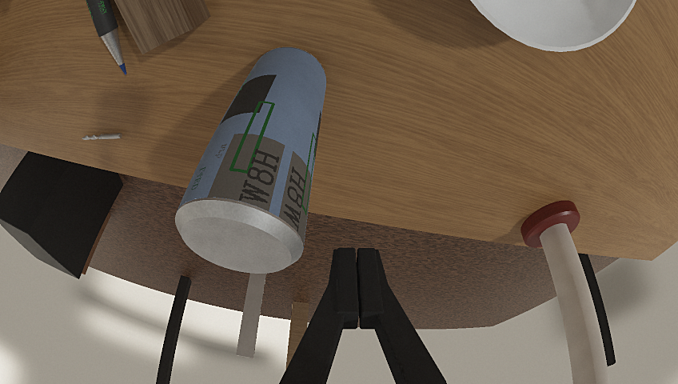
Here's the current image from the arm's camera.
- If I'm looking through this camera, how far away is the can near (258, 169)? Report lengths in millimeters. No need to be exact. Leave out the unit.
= 96
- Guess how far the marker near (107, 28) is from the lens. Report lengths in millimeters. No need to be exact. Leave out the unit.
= 128
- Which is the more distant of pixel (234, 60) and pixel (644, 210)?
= pixel (644, 210)
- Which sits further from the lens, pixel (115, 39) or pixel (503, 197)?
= pixel (503, 197)
